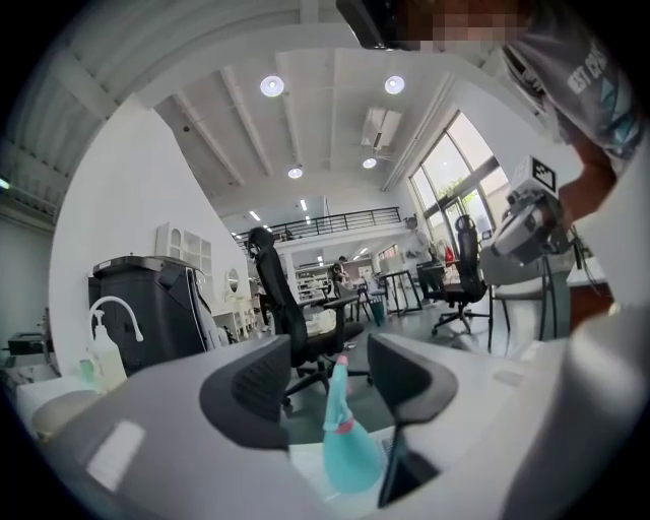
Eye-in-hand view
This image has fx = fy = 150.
- what is distance between point [304, 184] and point [374, 180]
Answer in cm. Digits only.
= 351
- Point [260, 333]: more than 200 cm from the lens or not? (Y/N)
= Y.
- Point [185, 277] and point [284, 235]: which is further from the camera?
= point [284, 235]
- What is the distance between point [263, 326] and point [185, 277], measured point to point? Answer in cm. Digits only.
= 331
- Point [310, 132] — depth? Answer in cm. Digits only.
= 485
